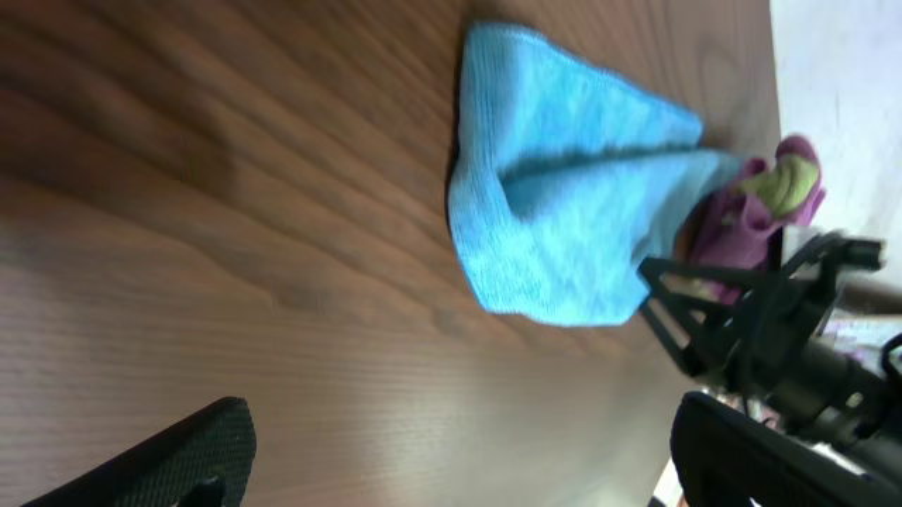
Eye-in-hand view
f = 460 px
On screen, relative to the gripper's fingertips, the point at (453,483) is lower.
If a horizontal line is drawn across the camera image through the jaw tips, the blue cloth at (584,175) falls above it.
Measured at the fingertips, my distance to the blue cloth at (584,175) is 0.19 meters.
